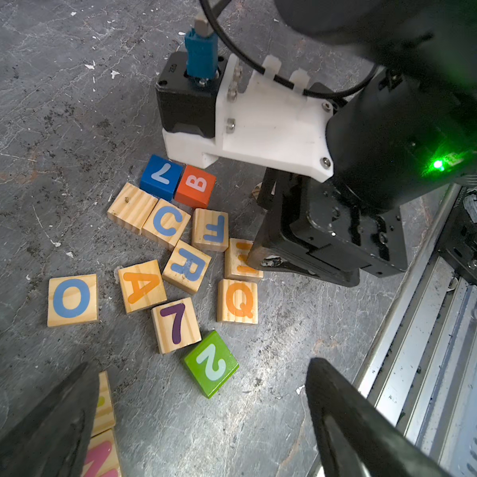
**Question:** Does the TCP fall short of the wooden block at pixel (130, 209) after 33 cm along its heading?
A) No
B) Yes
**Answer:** A)

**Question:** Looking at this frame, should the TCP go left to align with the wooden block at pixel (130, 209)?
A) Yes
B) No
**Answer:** A)

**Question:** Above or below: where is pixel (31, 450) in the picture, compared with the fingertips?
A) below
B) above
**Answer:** A)

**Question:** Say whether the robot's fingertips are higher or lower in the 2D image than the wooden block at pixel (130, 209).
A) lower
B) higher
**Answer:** A)

